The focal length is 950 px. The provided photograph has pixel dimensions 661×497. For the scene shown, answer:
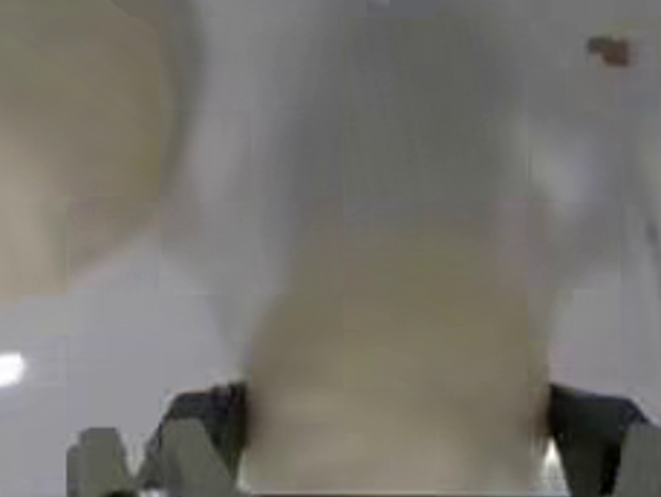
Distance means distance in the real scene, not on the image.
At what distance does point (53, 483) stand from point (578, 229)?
172 millimetres

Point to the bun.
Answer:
(394, 351)

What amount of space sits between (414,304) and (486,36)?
3.45 inches

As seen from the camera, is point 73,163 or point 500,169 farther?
point 500,169

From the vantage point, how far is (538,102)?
0.281m

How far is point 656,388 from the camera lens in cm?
30.2

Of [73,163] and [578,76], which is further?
[578,76]

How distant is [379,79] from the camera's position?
27.4cm

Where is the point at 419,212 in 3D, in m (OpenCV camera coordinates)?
(0.027, -0.011, 0.282)

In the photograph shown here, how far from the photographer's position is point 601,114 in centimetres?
29.5

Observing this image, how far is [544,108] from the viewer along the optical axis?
0.924 ft

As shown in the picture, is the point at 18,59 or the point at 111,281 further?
the point at 111,281

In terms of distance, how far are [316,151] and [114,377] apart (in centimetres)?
8.8

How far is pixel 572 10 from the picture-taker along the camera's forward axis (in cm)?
29.1

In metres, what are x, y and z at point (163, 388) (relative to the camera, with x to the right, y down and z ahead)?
(-0.049, 0.040, 0.280)

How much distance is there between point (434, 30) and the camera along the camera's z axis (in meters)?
0.270

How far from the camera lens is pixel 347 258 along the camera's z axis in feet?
0.798

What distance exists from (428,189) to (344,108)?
0.035m
